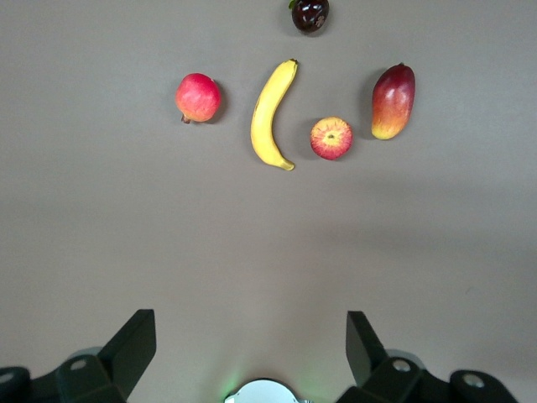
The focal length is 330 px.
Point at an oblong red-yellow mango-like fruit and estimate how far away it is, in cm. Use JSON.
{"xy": [394, 91], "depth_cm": 52.1}
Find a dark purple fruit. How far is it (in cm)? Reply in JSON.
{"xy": [310, 13], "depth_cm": 51.8}
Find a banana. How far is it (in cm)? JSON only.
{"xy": [273, 92], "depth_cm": 55.7}
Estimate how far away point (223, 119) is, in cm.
61.1
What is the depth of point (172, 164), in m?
0.637
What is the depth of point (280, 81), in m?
0.554
